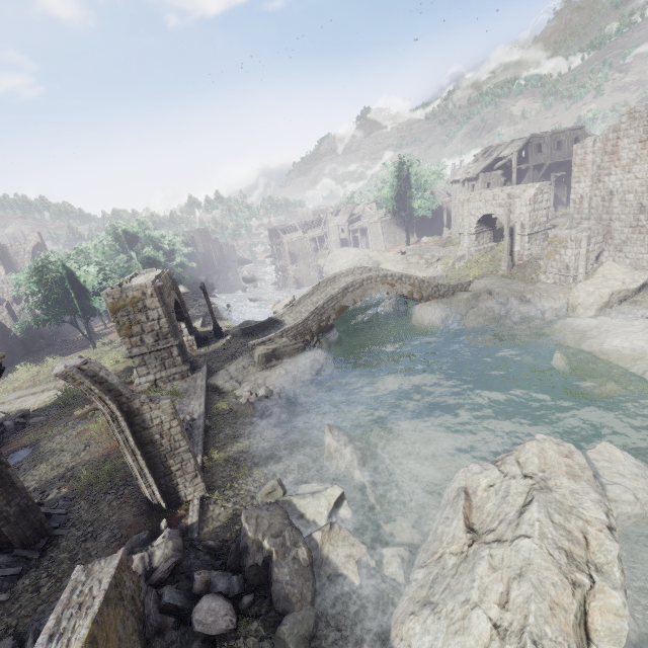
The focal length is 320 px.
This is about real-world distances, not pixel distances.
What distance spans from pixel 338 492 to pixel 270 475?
3.21 m

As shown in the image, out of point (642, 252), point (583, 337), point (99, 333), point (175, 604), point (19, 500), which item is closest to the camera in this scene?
point (175, 604)

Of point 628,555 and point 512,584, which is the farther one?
point 628,555

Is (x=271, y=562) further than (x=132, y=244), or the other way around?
(x=132, y=244)

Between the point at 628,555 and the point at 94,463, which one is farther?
the point at 94,463

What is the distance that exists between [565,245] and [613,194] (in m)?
3.98

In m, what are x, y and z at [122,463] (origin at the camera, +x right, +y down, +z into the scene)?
(-7.88, 5.43, 12.63)

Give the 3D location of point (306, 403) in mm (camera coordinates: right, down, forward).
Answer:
(-985, 4419, 18016)

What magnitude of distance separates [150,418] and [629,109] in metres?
30.0

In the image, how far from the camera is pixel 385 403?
17.6 m

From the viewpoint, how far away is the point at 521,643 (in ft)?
16.4

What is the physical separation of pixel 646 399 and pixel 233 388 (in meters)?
19.4

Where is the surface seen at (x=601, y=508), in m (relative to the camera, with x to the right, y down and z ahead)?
(5.86, 3.89, 6.83)

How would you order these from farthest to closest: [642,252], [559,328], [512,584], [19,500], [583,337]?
[642,252], [559,328], [583,337], [19,500], [512,584]

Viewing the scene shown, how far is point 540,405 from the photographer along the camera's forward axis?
1498 centimetres

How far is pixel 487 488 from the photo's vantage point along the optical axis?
8594 mm

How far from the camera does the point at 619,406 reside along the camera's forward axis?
1366cm

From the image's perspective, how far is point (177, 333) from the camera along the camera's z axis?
19766mm

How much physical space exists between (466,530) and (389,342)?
17.4 meters

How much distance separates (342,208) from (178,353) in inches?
2392

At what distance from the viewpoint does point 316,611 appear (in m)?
7.39

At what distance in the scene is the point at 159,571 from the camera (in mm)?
7754

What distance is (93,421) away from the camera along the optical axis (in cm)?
1544
